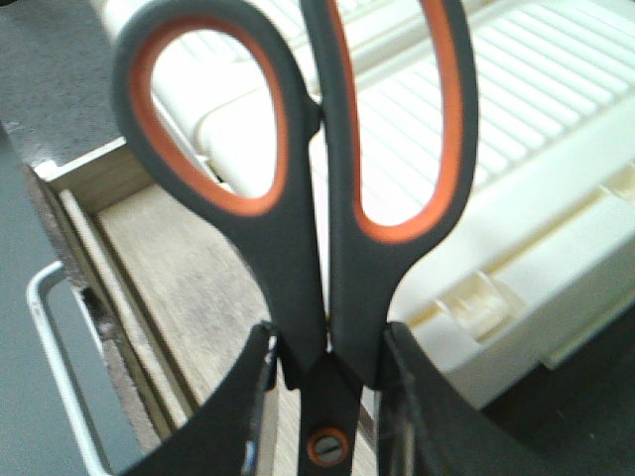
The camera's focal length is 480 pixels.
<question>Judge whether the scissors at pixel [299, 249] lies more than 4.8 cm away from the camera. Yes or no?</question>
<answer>yes</answer>
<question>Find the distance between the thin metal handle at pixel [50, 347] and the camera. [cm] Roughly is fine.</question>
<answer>30 cm</answer>
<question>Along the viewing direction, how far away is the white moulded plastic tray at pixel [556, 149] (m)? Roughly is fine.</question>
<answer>0.21 m</answer>
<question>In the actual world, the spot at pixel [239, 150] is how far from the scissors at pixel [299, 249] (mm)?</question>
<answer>135 mm</answer>
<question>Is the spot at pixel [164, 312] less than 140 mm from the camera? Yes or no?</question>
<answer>no</answer>
